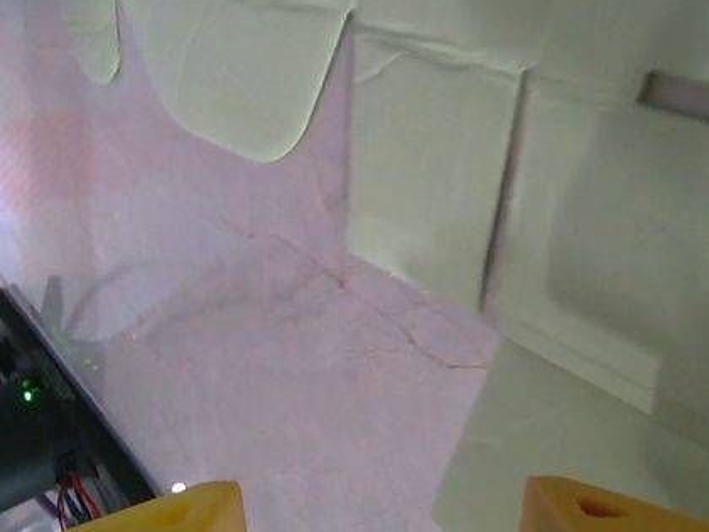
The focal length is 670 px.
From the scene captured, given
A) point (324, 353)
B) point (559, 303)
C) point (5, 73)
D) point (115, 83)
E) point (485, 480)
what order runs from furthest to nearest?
point (5, 73), point (115, 83), point (324, 353), point (485, 480), point (559, 303)

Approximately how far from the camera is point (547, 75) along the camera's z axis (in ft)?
0.32

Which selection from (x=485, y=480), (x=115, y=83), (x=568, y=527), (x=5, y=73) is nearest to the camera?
(x=568, y=527)

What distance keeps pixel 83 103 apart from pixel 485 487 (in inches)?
7.33

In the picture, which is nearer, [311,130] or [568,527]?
[568,527]

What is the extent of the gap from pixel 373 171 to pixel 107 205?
0.14 m

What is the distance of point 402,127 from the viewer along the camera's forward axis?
122 millimetres

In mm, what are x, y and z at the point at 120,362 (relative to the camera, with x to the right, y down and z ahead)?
(-97, 40, 276)

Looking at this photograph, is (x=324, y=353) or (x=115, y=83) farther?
(x=115, y=83)

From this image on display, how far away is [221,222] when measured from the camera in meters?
0.18

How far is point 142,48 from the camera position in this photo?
0.618 ft

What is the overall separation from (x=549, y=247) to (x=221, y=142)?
9.7cm

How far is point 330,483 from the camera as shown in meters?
0.18

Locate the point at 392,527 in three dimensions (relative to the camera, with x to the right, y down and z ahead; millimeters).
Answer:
(9, 63, 160)

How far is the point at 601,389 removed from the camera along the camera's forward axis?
0.10 m

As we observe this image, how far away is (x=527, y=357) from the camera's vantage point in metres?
0.12

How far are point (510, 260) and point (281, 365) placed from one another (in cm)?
8.6

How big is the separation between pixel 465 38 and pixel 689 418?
67mm

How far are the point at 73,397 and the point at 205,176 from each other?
20.6cm

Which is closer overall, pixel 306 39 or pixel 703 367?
pixel 703 367

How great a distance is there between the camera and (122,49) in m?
0.20

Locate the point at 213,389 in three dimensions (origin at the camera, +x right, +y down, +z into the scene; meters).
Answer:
(-0.045, 0.040, 0.215)

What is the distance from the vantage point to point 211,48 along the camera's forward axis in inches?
6.39
